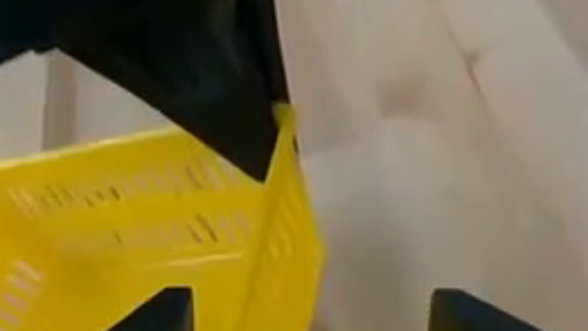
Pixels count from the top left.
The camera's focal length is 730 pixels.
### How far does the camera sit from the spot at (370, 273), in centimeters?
Around 28.8 cm.

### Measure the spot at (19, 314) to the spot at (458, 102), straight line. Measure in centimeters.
The distance is about 20.9 cm.

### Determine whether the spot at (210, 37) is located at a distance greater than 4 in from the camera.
yes

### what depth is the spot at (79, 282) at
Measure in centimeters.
30.8 cm from the camera.

